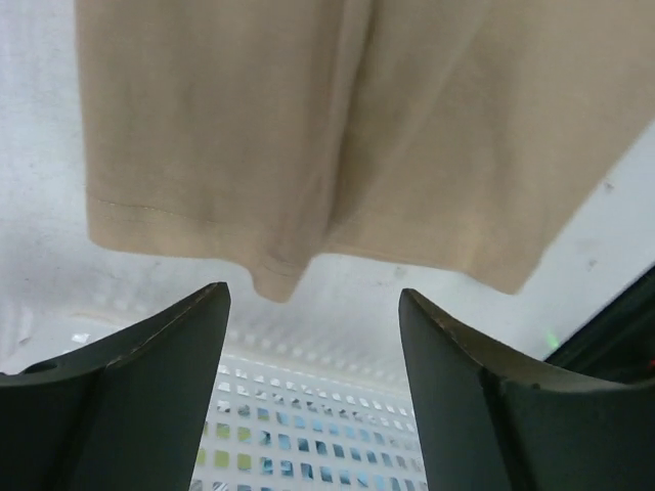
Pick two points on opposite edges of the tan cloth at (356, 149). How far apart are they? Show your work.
True size ≈ 22.3 cm
Edges: (86, 149), (624, 149)
Size in pixels = 624 - 86 = 538 px
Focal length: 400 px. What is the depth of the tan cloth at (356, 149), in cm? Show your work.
Depth = focal length × true size / size in pixels = 400 × 22.3 / 538 = 16.6 cm
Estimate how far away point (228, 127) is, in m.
0.154
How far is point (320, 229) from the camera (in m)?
0.190
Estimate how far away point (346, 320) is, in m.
0.235
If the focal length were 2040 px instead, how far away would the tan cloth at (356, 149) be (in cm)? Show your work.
Depth = focal length × true size / size in pixels = 2040 × 22.3 / 538 = 84.6 cm
